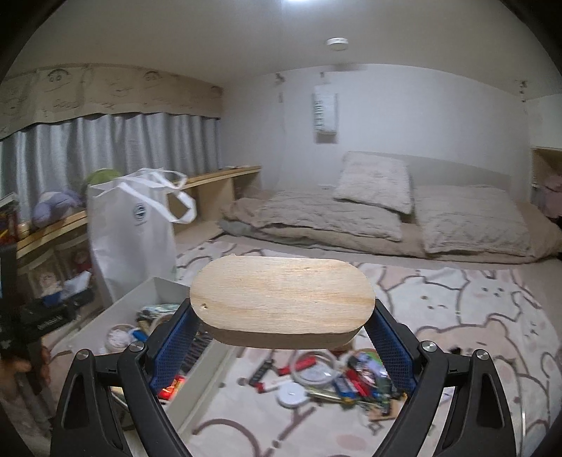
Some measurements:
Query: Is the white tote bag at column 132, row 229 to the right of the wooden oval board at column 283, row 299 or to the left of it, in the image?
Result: left
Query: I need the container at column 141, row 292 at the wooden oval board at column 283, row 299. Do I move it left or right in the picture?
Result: right
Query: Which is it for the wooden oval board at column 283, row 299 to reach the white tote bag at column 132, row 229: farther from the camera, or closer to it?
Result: farther
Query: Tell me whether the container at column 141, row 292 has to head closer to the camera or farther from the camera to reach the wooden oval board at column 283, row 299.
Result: closer
